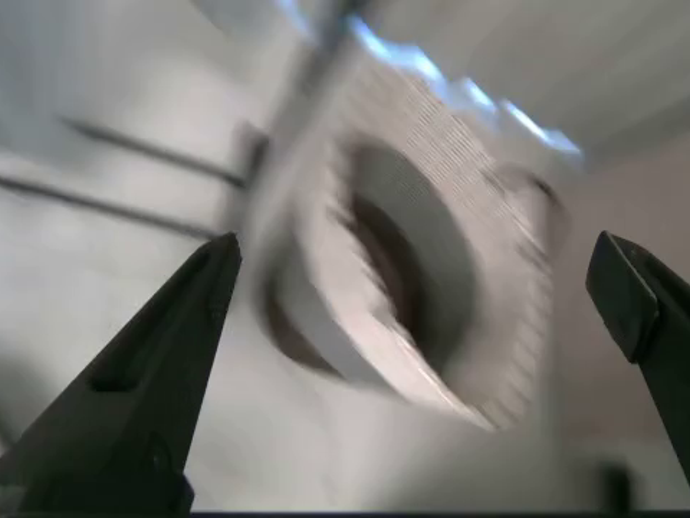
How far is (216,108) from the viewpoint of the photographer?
109.6cm

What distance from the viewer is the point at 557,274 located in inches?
52.71

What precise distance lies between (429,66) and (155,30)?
74.2cm

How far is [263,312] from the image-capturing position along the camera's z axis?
99.1 centimetres

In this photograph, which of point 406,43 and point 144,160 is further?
point 406,43

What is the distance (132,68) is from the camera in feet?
3.41

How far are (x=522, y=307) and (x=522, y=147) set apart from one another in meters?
0.94

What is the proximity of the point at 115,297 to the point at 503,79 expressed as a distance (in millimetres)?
1163

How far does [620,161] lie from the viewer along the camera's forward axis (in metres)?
1.26

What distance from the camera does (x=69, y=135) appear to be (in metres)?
0.94

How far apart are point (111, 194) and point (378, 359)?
62.9 centimetres

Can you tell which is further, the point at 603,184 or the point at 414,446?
the point at 603,184

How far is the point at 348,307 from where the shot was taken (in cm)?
66.2

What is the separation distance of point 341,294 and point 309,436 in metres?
0.45

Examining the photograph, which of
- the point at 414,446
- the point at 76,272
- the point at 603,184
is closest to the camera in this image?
the point at 76,272

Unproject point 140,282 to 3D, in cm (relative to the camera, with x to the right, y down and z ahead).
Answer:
(-39.2, 4.5, 92.8)

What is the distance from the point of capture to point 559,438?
119.0 centimetres

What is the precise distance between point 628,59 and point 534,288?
2.817ft

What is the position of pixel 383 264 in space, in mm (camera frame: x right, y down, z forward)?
(85, 10, 1034)

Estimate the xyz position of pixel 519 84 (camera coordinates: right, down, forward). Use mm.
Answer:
(516, -517, 1342)

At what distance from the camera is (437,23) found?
122.8cm

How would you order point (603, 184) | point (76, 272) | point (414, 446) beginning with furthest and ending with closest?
point (603, 184)
point (414, 446)
point (76, 272)

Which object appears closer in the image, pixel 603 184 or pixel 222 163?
pixel 222 163
